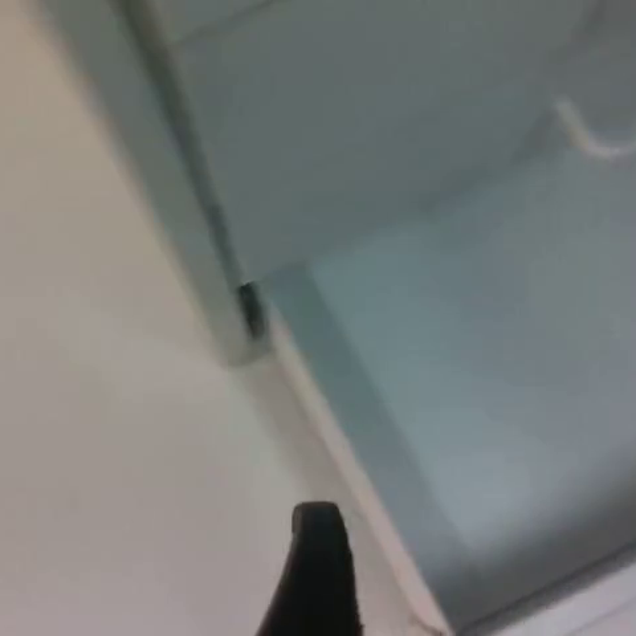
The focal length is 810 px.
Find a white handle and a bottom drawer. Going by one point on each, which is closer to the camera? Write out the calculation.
White handle: at (582, 138), depth ≈ 29.5 cm
Bottom drawer: at (473, 343), depth ≈ 39.2 cm
Depths: 29.5 < 39.2
Answer: white handle
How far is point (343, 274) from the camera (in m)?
0.40
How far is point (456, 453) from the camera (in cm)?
37.6
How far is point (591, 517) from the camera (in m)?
0.36
